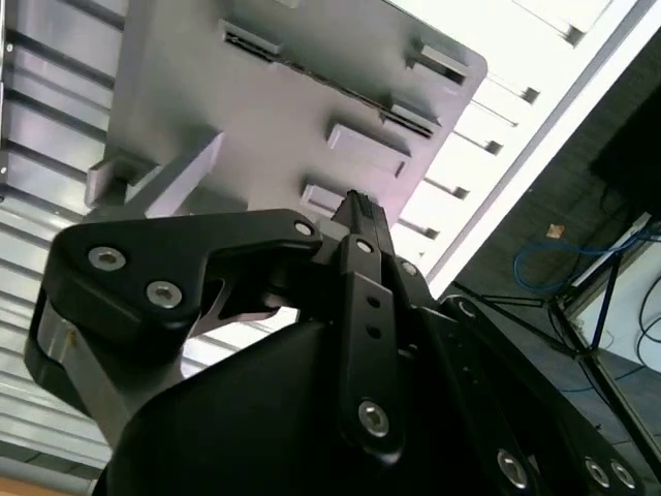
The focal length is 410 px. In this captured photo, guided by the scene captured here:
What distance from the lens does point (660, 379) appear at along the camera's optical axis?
1.52 meters

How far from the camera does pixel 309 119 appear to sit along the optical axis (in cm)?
27.5

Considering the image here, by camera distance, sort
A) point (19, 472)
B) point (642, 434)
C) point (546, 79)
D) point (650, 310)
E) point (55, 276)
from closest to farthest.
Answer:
point (55, 276) < point (546, 79) < point (19, 472) < point (642, 434) < point (650, 310)

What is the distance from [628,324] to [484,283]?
1.447ft

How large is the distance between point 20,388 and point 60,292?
1.631 feet

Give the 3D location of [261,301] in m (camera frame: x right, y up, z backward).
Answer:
(-0.019, -0.016, -0.113)

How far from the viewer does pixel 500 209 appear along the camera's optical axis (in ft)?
1.01

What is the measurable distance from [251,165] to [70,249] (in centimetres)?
22.6

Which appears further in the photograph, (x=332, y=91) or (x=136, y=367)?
(x=332, y=91)

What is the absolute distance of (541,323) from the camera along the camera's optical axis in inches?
52.83

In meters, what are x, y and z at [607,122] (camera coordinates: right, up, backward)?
(0.717, 0.314, -1.041)

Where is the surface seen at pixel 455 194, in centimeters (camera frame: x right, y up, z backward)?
(9.6, 3.8, -30.9)

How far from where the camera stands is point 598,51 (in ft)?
0.82

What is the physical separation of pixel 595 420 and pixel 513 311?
85.5 cm

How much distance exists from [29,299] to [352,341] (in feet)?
1.36

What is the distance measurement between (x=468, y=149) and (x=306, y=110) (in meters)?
0.12

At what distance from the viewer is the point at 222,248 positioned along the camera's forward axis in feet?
0.31

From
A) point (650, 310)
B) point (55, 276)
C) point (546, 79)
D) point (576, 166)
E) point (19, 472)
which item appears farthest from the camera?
point (650, 310)

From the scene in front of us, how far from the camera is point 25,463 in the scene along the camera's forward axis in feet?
2.80

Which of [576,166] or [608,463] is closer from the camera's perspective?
[608,463]

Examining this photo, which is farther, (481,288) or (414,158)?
(481,288)

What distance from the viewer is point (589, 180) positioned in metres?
1.13

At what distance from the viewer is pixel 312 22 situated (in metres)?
0.24
